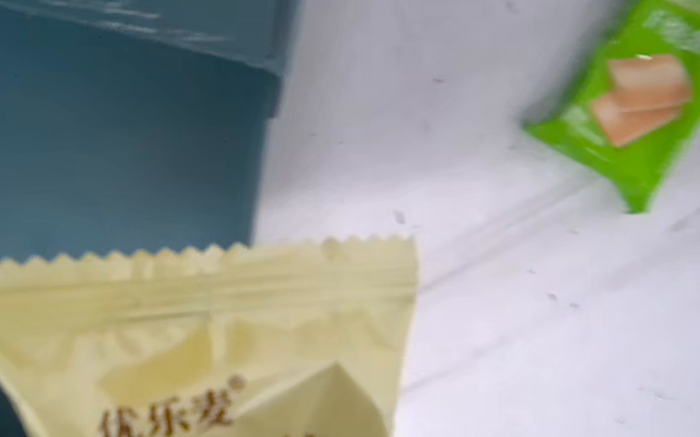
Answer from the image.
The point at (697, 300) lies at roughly 9.9 in from the camera.
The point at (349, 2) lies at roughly 9.3 in from the camera.
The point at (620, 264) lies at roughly 9.8 in from the camera.
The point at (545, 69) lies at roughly 9.7 in from the camera.
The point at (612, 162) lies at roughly 9.2 in from the camera.
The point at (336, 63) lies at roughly 9.2 in from the camera.
